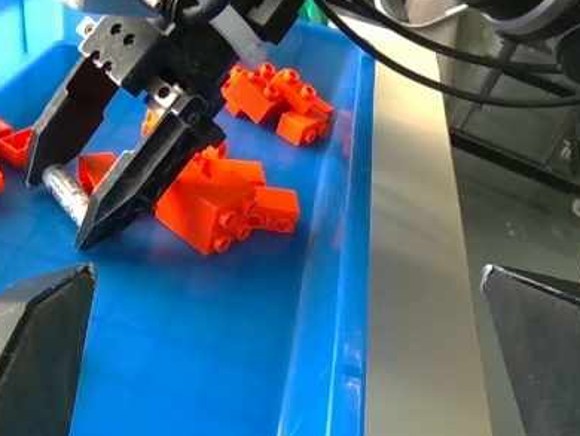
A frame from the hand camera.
What's the camera depth reading for the battery near 61,182? Roughly is fine. Roughly 27 centimetres.
Would you say the spot at pixel 433,139 lies more than 57 centimetres from where the camera is? No
How far back from the lens is the spot at pixel 143,289? Roughly is fine. That's 25 centimetres.
what is distance of the spot at pixel 158,215 to the camera
Roughly is fine. Close to 28 centimetres.
